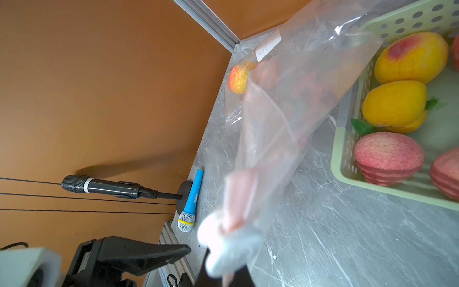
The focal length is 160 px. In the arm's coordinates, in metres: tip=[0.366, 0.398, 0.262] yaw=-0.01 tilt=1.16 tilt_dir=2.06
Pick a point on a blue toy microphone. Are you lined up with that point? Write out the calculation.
Blue toy microphone: at (191, 198)
Spot straight below the gripper: (344, 232)
Error right in the image ~ -0.385 m
Error up in the image ~ 0.081 m
Image right, in the arm's axes = (cos(yaw), sin(yaw)) = (cos(-0.01), sin(-0.01)) = (1.000, -0.010)
Image up, in the arm's axes = (-sin(yaw), cos(yaw)) = (0.010, 1.000)
Move = error right * image right + error up * image up = -0.385 * (1.000, -0.010) + 0.081 * (0.010, 1.000) = (-0.384, 0.085) m
New position = tip + move = (0.366, 0.398) + (-0.384, 0.085) = (-0.018, 0.483) m
Distance to move = sqrt((-0.384)**2 + 0.085**2) = 0.393 m
Lined up (within 0.02 m)? 0.393 >= 0.02, so no
